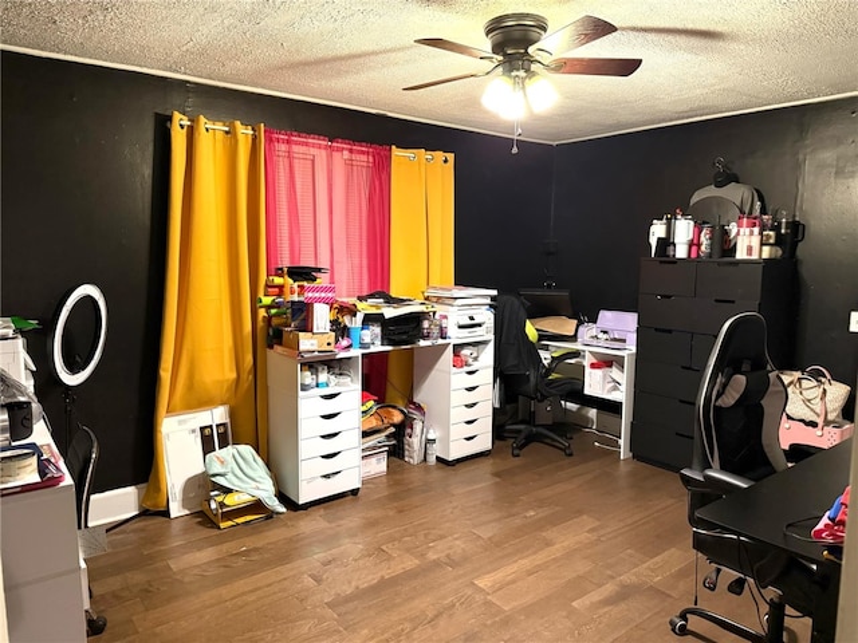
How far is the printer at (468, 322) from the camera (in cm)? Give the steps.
Endpoints: (436, 317), (494, 317)
Actual span ≈ 36.8 cm
Span in the image = 494 - 436 = 58 px
Focal length ≈ 620 px
Depth = focal length · actual span / span in the image = 620 · 36.8 / 58 = 393.4 cm
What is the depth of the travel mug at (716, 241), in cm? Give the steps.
Endpoints: (718, 225), (716, 258)
Actual span ≈ 19.9 cm
Span in the image = √((718 - 716)² + (258 - 225)²) = 33 px
Depth = focal length · actual span / span in the image = 620 · 19.9 / 33 = 373.9 cm
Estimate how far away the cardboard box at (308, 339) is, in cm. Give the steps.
Endpoints: (282, 340), (335, 343)
Actual span ≈ 28.0 cm
Span in the image = √((335 - 282)² + (343 - 340)²) = 53 px
Depth = focal length · actual span / span in the image = 620 · 28.0 / 53 = 327.5 cm
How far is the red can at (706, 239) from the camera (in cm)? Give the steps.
Endpoints: (707, 224), (704, 258)
Actual span ≈ 20.8 cm
Span in the image = √((707 - 704)² + (258 - 224)²) = 34 px
Depth = focal length · actual span / span in the image = 620 · 20.8 / 34 = 379.3 cm
